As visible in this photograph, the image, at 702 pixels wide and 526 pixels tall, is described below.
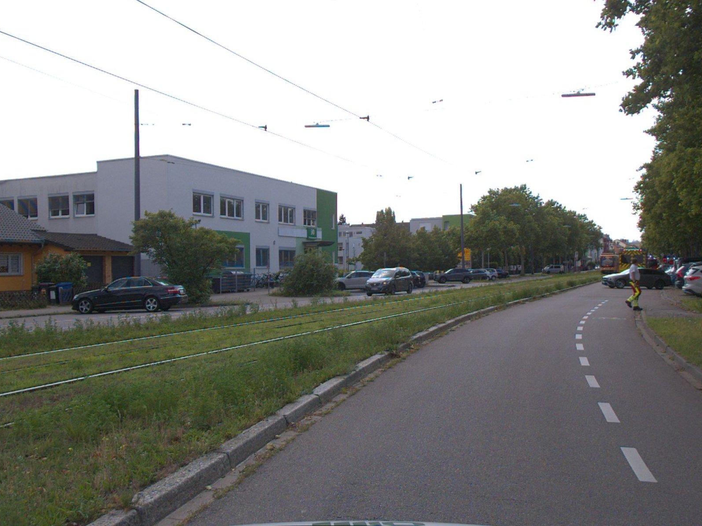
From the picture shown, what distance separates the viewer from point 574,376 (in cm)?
979

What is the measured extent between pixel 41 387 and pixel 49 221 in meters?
48.4

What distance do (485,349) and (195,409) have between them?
7156 millimetres

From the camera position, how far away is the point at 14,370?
420 inches

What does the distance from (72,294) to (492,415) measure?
103 feet

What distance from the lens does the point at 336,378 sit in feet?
28.6

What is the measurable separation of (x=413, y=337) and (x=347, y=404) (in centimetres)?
601

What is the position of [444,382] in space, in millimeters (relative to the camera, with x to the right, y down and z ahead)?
(1214, 1470, 9227)

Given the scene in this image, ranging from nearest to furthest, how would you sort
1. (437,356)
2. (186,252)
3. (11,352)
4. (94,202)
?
(437,356), (11,352), (186,252), (94,202)

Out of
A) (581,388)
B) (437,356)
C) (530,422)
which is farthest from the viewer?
(437,356)

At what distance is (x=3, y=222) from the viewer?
137 ft

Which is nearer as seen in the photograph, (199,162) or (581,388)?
(581,388)

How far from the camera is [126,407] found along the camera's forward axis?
710 centimetres

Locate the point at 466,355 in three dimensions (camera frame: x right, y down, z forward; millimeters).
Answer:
(1927, 1477, 11941)

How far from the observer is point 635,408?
7.68 m

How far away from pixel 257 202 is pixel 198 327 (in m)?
43.1

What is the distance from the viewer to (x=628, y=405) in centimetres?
783

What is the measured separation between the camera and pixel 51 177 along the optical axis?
53.4 m

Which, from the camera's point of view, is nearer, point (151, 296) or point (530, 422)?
point (530, 422)

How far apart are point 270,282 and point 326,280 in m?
11.1

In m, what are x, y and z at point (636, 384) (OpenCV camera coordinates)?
(3.66, 1.49, 9.21)

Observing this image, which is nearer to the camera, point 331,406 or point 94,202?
point 331,406

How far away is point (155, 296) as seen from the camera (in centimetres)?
2948
